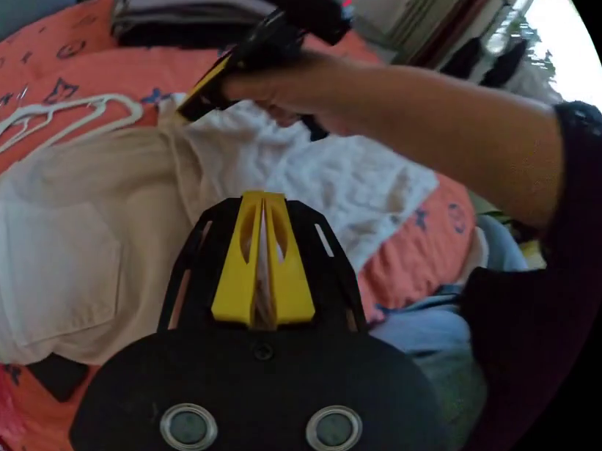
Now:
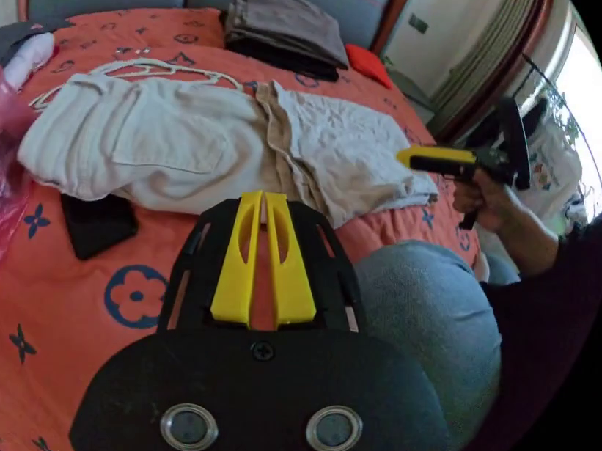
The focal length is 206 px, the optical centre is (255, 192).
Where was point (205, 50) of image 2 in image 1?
[92, 61]
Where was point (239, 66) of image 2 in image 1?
[136, 69]
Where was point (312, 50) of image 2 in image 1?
[235, 14]
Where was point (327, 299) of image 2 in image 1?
on the gripper
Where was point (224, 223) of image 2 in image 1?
on the gripper
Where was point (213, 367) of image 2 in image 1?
on the gripper
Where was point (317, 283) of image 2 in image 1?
on the gripper
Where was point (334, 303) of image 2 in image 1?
on the gripper
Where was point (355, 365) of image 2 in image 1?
on the gripper
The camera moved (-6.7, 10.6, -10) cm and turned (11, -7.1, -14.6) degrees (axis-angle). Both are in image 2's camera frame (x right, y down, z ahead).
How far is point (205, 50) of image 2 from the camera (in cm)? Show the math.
Same point in image 1: (92, 61)
Lens distortion: too large to triangulate
Depth by eye ≈ 40.9 cm
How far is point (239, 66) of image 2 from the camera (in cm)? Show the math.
Same point in image 1: (136, 69)
Lens distortion: too large to triangulate
Depth by eye ≈ 40.6 cm
